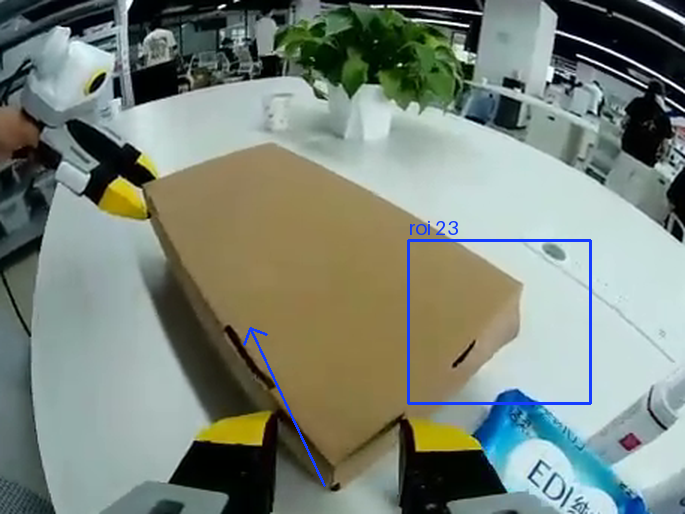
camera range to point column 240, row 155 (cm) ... 29.5
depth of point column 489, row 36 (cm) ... 391.2
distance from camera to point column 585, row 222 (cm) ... 46.5
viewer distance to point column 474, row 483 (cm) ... 6.1
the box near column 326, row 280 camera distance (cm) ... 16.1
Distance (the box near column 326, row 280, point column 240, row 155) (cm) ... 20.0
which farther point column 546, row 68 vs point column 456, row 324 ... point column 546, row 68
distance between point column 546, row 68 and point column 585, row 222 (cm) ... 544.2
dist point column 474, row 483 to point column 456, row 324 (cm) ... 8.7
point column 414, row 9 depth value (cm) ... 487.3
